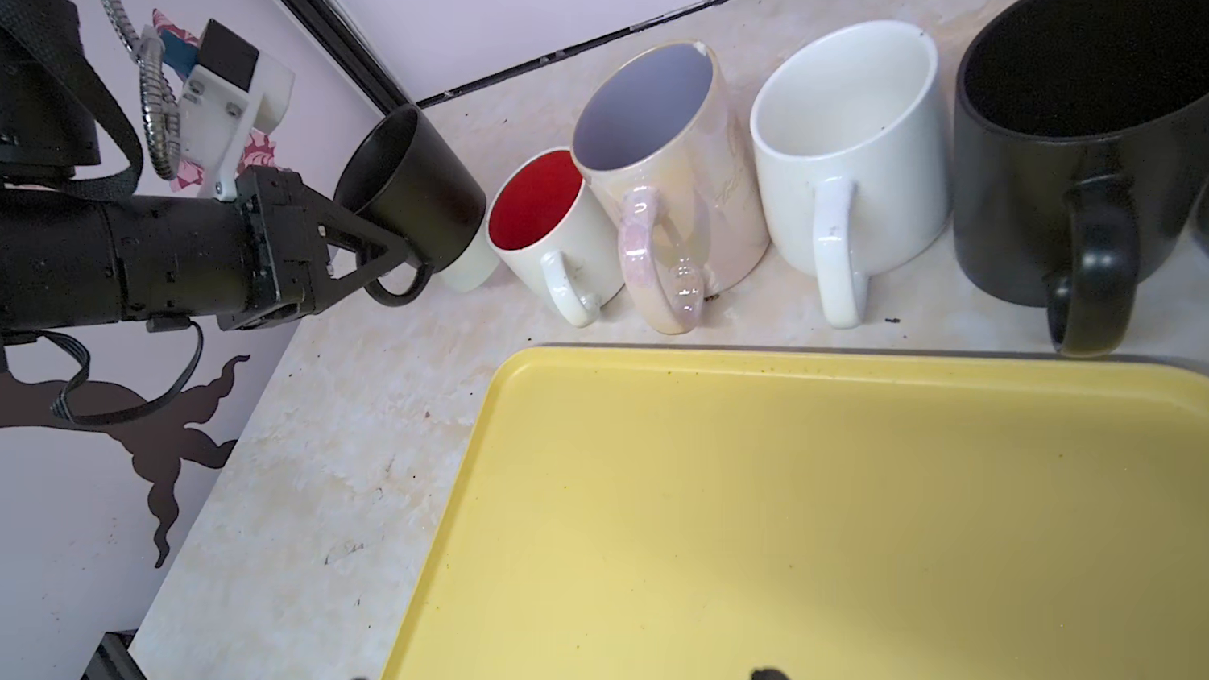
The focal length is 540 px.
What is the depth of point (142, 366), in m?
0.62
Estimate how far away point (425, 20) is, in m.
0.68
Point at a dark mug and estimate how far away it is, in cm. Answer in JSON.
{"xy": [408, 184], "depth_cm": 34.1}
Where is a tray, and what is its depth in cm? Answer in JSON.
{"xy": [999, 547], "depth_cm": 21.9}
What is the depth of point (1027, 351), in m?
0.25
